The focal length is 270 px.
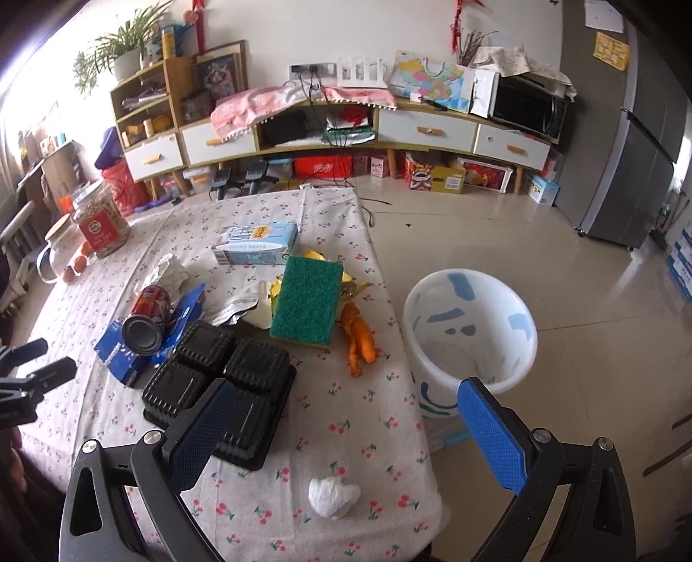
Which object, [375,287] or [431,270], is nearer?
[375,287]

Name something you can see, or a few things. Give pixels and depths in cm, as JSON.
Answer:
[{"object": "white bin", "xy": [471, 328], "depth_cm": 42.7}, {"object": "small white crumpled tissue", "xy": [333, 497], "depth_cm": 16.0}, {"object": "worktop", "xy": [367, 454], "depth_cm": 20.5}]

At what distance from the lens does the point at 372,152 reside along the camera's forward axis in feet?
3.81

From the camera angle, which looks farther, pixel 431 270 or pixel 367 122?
pixel 367 122

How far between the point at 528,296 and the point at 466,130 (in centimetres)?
81.4

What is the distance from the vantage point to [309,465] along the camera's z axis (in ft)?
0.64

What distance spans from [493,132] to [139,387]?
4.884ft

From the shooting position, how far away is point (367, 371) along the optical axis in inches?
10.20

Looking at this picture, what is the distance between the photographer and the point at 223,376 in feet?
0.64

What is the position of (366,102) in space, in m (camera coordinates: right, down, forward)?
(0.079, -0.839, 0.873)

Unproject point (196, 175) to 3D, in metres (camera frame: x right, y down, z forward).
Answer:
(-0.779, -0.663, 1.094)

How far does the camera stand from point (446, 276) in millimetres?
357

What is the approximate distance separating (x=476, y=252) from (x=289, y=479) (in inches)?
36.22

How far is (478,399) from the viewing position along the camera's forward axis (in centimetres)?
8.7

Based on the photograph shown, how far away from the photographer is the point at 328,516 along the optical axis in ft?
0.51

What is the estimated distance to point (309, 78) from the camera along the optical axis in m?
0.89

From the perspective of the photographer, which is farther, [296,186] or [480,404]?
[296,186]

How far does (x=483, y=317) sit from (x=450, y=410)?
0.16m
